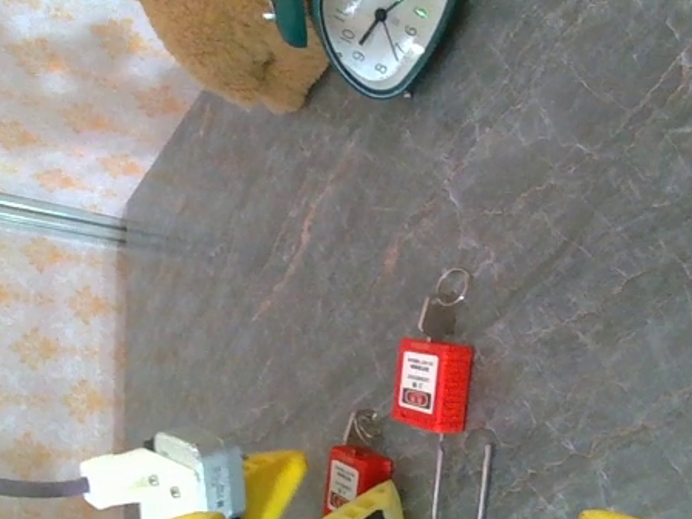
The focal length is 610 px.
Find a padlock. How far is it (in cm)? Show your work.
Location: (357, 468)
Opposite edges: (330, 459), (393, 467)
Size in the image = √((393 − 330)² + (467 − 459)²) = 64 px
Physical size ≈ 4.0 cm
Depth = focal length × physical size ÷ size in the image = 610 × 4.0 ÷ 64 = 38.1 cm
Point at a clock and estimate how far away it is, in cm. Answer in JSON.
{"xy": [382, 2], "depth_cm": 33.9}
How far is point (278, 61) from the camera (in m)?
0.444
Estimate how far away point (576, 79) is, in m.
0.288
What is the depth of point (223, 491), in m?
0.276
